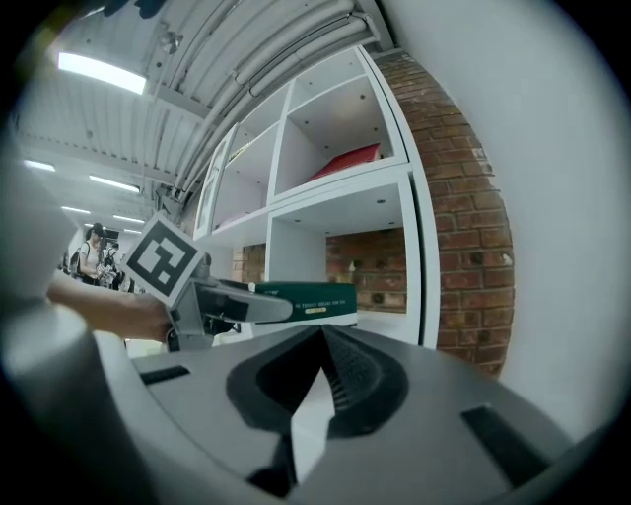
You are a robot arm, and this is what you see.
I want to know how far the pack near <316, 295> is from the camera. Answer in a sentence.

The pack near <316, 295> has a depth from the camera of 19.6 centimetres.

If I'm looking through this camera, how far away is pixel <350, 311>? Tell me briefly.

The depth at pixel <350, 311> is 21.9 centimetres.

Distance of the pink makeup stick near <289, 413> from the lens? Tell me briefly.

I can't spot any pink makeup stick.

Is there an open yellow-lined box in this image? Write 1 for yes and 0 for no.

0

